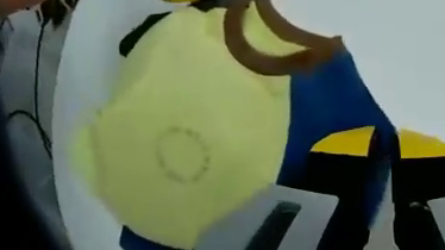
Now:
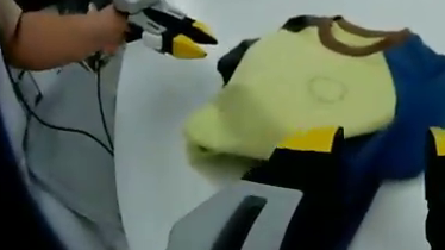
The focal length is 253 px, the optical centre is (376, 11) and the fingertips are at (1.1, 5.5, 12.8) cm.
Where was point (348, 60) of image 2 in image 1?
[247, 76]
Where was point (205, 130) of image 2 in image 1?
[81, 142]
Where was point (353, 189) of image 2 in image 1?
out of view
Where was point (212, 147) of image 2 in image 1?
[88, 164]
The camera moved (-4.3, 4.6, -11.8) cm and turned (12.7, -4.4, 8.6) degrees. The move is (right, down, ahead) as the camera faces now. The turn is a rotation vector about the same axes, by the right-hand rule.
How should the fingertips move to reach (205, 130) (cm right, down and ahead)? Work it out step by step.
Same point in image 1: (81, 142)
Lens distortion: too large to triangulate
Depth by eye: about 16.5 cm
Right of the camera: about -14.8 cm
Down from the camera: about 10.3 cm
From the fingertips = (right, down, depth) - fingertips = (-14.8, 10.3, 16.5) - (1.1, 5.5, 12.8) = (-15.9, 4.8, 3.7) cm
Between the fingers? no
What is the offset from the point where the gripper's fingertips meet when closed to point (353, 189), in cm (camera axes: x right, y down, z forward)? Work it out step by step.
Same point in image 1: out of view, so can't triangulate
Depth by eye: about 13.7 cm
Right of the camera: about -1.5 cm
Down from the camera: about 11.8 cm
From the fingertips = (right, down, depth) - fingertips = (-1.5, 11.8, 13.7) - (1.1, 5.5, 12.8) = (-2.6, 6.3, 0.9) cm
Between the fingers? no
